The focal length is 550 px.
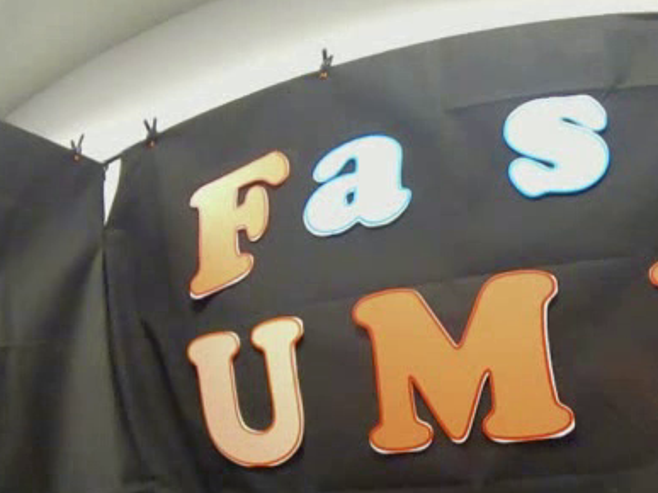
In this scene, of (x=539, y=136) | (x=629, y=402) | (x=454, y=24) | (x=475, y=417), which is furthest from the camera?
(x=454, y=24)

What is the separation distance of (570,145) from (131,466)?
4.213 feet

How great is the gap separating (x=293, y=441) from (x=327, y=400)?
131 millimetres

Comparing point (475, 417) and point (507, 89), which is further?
point (507, 89)

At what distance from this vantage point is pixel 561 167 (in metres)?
1.014

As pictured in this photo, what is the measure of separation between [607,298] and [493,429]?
34.3 cm

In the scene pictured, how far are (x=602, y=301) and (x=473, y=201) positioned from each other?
34.9 cm

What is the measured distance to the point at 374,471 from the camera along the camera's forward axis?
0.980 metres

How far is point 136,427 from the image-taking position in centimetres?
125.8

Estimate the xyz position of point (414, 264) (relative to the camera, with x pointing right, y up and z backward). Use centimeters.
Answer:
(17.0, -4.3, -108.2)

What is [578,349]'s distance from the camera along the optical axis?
2.858ft

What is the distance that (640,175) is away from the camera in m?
0.931

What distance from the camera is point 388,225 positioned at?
45.03 inches

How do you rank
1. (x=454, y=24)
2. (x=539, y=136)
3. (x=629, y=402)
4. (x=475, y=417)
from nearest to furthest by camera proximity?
(x=629, y=402), (x=475, y=417), (x=539, y=136), (x=454, y=24)

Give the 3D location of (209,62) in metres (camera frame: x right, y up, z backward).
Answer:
(-0.492, 0.734, -1.764)

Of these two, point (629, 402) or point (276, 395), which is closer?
point (629, 402)

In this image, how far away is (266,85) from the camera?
1538 mm

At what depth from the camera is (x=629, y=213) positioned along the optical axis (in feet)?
2.992

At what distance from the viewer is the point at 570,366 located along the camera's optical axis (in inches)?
34.15

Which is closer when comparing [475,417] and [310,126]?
[475,417]

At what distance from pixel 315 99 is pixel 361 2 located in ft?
1.544

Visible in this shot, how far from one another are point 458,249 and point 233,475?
0.746 m

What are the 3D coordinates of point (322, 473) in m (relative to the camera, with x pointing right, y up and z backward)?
(-0.040, -0.508, -1.036)
